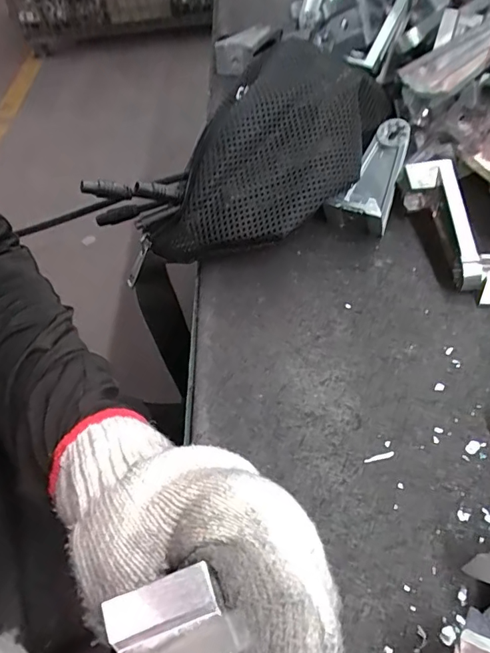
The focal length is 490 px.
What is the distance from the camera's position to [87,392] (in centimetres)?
24.0

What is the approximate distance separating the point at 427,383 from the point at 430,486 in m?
0.06

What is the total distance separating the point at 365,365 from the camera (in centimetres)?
29.5

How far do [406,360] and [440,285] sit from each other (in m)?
0.07

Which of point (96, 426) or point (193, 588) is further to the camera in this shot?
point (96, 426)

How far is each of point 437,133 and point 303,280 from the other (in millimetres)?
158

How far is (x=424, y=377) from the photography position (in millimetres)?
287

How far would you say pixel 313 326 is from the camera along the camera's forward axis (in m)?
0.32

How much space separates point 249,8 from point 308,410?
655mm

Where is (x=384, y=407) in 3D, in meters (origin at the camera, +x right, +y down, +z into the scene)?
(0.079, 0.046, 0.278)

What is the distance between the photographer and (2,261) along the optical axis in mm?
295

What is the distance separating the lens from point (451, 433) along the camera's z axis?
263 millimetres

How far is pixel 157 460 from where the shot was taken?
0.19 meters

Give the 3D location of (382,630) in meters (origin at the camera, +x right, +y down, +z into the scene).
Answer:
(0.059, 0.130, 0.210)

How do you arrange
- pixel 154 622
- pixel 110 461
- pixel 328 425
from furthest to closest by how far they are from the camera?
pixel 328 425 > pixel 110 461 > pixel 154 622

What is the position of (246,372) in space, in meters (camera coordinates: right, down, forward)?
(0.001, 0.028, 0.300)

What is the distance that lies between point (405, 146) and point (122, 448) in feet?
1.02

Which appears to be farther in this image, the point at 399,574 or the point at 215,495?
the point at 399,574

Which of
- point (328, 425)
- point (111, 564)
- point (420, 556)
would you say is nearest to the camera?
point (111, 564)

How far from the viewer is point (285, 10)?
68.0 cm

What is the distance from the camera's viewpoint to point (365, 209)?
341 mm

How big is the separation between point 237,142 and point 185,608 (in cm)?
28.3

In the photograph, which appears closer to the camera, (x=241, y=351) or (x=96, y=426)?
(x=96, y=426)
